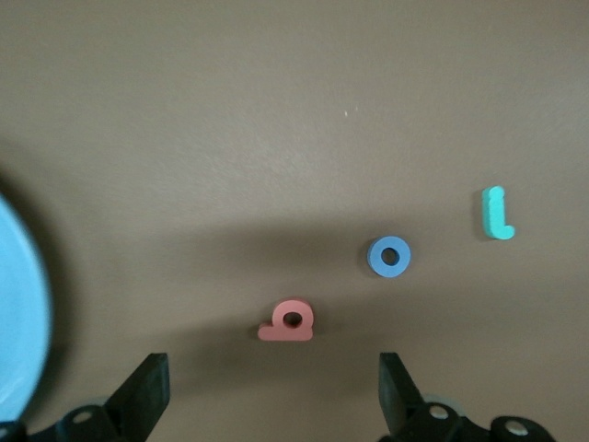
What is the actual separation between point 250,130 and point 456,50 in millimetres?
134

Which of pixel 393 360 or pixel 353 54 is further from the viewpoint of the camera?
pixel 353 54

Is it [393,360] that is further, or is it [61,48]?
[61,48]

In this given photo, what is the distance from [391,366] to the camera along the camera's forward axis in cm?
13.3

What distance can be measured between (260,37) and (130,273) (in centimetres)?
16.0

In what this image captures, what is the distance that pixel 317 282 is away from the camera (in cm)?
21.9

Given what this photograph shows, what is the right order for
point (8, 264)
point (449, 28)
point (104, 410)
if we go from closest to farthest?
point (104, 410) < point (8, 264) < point (449, 28)

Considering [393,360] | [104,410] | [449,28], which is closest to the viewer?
[104,410]

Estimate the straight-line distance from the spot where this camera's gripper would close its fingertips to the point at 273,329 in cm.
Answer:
4.8

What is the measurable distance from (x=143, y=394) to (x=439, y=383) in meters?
0.183

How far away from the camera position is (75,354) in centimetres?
21.1

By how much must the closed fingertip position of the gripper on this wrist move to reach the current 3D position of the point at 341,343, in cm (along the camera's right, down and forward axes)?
(3.8, 1.2, 5.8)

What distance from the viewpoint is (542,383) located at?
0.761 ft

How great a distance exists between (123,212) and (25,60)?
0.333 ft

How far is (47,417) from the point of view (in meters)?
0.212

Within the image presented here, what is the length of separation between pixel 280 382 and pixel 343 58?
20.1cm

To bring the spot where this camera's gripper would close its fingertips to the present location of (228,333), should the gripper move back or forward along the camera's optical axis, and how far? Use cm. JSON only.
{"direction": "forward", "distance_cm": 5.3}

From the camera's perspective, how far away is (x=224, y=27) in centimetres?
20.7

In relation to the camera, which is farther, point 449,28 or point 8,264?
point 449,28

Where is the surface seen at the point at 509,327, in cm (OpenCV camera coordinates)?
(13.7, 6.6, 22.8)

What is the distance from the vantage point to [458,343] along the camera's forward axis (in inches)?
8.94

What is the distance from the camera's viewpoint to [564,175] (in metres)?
0.225

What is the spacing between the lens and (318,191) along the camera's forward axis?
0.216 meters

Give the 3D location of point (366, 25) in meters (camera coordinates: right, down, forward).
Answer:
(0.042, -0.119, 0.212)

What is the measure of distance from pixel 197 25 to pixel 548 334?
0.292 meters

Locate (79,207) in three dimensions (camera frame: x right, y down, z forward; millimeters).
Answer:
(-127, -10, 207)

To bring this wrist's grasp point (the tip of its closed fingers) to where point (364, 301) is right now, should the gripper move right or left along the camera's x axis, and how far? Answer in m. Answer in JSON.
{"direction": "right", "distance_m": 0.052}
